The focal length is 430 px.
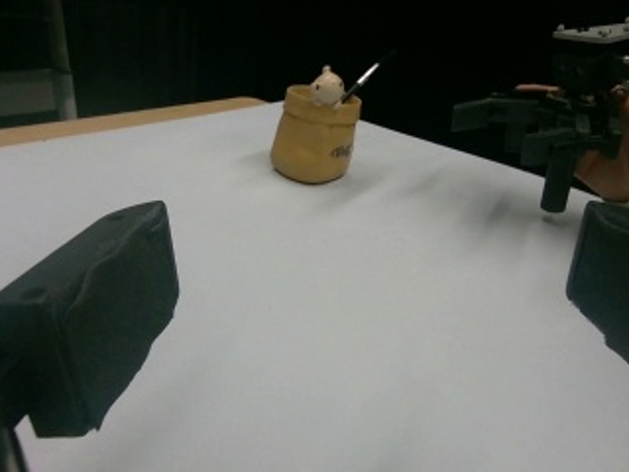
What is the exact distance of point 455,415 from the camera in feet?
0.659

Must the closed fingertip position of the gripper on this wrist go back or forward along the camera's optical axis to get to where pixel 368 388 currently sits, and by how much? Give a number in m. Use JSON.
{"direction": "forward", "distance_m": 0.099}

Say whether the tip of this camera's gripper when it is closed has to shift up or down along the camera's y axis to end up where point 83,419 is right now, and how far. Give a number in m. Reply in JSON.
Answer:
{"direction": "down", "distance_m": 0.024}

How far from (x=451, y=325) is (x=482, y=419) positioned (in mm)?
69

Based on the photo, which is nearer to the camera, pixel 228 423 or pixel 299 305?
pixel 228 423

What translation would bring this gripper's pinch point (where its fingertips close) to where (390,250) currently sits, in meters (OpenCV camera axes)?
(0.042, 0.010, 0.220)

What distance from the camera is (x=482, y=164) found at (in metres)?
0.573

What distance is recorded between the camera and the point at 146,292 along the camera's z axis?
0.075 metres

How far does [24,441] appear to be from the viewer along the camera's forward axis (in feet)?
0.543

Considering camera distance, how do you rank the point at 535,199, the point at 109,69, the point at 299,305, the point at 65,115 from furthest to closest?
the point at 109,69
the point at 65,115
the point at 535,199
the point at 299,305

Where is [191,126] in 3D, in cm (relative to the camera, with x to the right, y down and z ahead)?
(-14.6, -13.0, 51.9)

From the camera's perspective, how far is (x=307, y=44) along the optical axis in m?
1.045

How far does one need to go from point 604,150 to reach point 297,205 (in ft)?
0.840

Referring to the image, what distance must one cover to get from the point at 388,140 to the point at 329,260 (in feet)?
1.123

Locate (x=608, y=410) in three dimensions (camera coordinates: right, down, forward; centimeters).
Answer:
(15.7, 9.3, 21.5)

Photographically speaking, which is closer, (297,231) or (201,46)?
(297,231)

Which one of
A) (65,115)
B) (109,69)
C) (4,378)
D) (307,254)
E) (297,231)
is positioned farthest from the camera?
(109,69)

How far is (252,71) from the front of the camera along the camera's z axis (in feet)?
4.130

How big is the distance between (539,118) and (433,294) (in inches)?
8.28

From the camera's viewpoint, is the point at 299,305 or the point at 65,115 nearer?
the point at 299,305

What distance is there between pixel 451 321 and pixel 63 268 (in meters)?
0.242

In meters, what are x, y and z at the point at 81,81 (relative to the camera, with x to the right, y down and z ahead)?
(-1.191, -0.793, 2.260)

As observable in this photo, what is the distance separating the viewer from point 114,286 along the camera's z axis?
0.216 ft

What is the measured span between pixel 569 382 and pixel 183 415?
204 mm

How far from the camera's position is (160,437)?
17.3 cm

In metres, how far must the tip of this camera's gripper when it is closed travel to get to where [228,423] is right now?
0.119

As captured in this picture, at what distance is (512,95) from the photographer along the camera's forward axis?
40.8 cm
